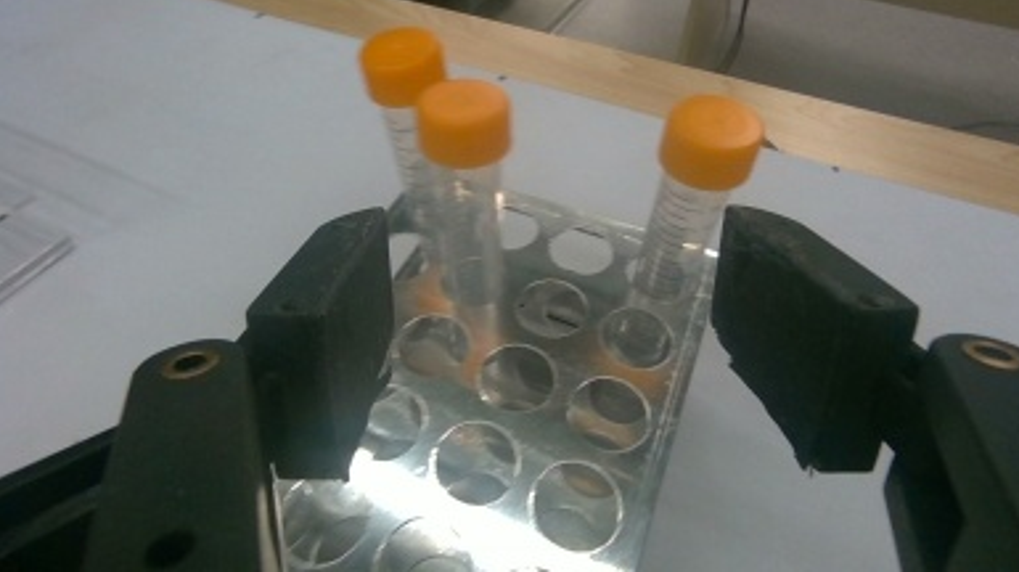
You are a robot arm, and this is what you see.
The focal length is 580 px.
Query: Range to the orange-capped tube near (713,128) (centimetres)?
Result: The orange-capped tube near (713,128) sits about 13 centimetres away.
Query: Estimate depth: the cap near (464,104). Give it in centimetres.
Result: Maybe 12 centimetres.
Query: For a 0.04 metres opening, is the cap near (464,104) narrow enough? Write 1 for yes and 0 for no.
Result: 1
